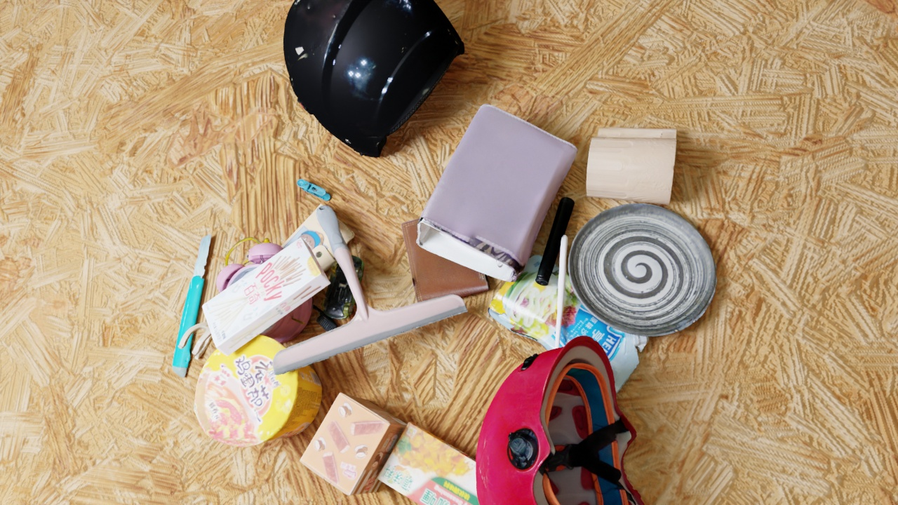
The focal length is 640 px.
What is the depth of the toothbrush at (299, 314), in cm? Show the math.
Edge pixels: (266, 256), (280, 342)
Actual span parallel to the image plane ≈ 12.4 cm
Apparent span = √((280 − 266)² + (342 − 256)²) = 87 px
Distance from the camera = focal length × actual span / apparent span = 640 × 12.4 / 87 = 91.2 cm
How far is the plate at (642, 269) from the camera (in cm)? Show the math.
Edge pixels: (568, 269), (715, 269)
Actual span parallel to the image plane ≈ 18.4 cm
Apparent span = 715 − 568 = 147 px
Distance from the camera = focal length × actual span / apparent span = 640 × 18.4 / 147 = 80.1 cm
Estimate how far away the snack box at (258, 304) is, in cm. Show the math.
Edge pixels: (209, 335), (316, 260)
Actual span parallel to the image plane ≈ 16.5 cm
Apparent span = √((316 − 209)² + (335 − 260)²) = 131 px
Distance from the camera = focal length × actual span / apparent span = 640 × 16.5 / 131 = 80.6 cm
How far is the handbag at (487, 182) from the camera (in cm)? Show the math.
Edge pixels: (529, 122), (461, 266)
Actual span parallel to the image plane ≈ 20.6 cm
Apparent span = √((529 − 461)² + (266 − 122)²) = 159 px
Distance from the camera = focal length × actual span / apparent span = 640 × 20.6 / 159 = 82.9 cm
